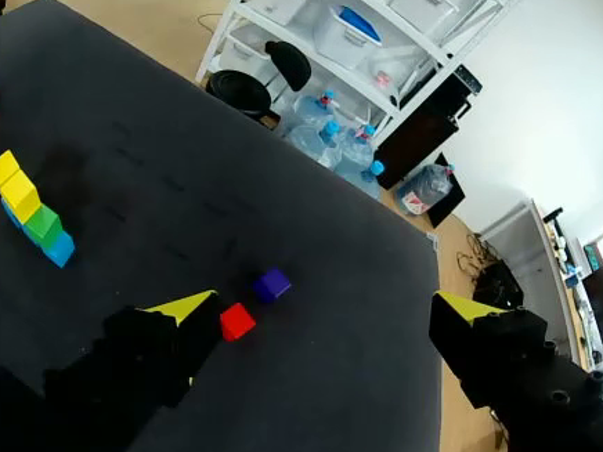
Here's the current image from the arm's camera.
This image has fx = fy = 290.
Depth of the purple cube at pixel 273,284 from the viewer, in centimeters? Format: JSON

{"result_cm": 33.8}

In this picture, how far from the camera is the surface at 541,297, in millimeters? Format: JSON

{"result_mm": 2073}

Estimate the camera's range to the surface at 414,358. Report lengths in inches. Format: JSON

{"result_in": 16.6}

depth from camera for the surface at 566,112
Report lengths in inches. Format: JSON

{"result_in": 55.4}

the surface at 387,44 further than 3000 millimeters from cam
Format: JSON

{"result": false}

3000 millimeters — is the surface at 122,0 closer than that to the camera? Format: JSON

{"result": true}

